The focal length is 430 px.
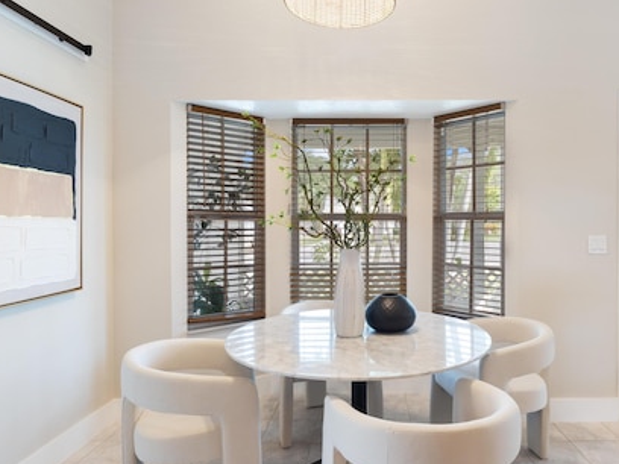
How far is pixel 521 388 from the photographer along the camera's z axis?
2007 mm

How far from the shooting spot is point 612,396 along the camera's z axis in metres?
2.55

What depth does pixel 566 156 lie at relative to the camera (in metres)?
2.58

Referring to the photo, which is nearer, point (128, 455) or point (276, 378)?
point (128, 455)

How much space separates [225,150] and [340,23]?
1.45 meters

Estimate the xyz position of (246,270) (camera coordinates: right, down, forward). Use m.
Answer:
(-0.45, 0.29, 3.35)

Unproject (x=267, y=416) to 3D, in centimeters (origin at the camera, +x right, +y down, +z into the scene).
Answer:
(-26, 122, 292)

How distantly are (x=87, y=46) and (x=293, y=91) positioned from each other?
3.87 ft

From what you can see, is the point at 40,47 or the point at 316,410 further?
the point at 316,410

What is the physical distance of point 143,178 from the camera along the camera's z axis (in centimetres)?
300

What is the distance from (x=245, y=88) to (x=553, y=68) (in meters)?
2.01

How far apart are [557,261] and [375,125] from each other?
1634 mm

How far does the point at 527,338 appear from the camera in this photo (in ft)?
7.19

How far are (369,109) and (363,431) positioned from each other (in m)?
2.35

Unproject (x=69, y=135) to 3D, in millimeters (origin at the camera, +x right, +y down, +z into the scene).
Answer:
(-1281, -523, 2569)

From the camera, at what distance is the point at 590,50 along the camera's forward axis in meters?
2.56

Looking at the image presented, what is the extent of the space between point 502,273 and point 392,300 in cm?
122

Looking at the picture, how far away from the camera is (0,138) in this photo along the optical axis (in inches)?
83.7

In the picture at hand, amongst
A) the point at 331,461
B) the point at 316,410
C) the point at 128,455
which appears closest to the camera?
the point at 331,461

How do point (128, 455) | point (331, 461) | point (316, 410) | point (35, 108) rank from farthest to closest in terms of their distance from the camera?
point (316, 410) → point (35, 108) → point (128, 455) → point (331, 461)

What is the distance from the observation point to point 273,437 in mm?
2643

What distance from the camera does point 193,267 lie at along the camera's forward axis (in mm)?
3160

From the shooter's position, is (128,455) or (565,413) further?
(565,413)
